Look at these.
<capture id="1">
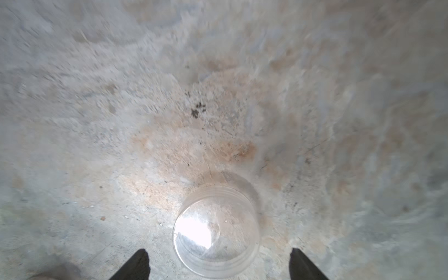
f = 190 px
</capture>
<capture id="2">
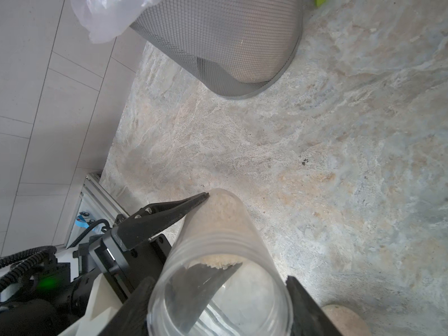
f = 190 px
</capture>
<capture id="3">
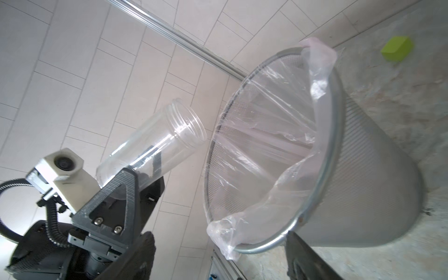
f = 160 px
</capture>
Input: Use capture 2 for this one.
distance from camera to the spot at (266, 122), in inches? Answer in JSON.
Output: {"estimate_in": 14.8}
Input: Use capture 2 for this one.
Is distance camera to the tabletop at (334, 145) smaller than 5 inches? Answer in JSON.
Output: {"estimate": false}
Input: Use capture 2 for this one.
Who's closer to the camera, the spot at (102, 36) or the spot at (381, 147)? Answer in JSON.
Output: {"estimate": "spot at (102, 36)"}
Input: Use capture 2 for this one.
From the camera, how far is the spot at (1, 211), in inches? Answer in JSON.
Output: {"estimate_in": 19.5}
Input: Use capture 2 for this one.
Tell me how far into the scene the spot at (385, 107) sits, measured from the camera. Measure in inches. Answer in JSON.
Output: {"estimate_in": 11.8}
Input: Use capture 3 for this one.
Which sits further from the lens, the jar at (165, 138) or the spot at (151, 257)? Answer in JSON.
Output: {"estimate": "jar at (165, 138)"}
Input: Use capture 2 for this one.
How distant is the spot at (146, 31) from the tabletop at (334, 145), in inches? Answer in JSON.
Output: {"estimate_in": 12.3}
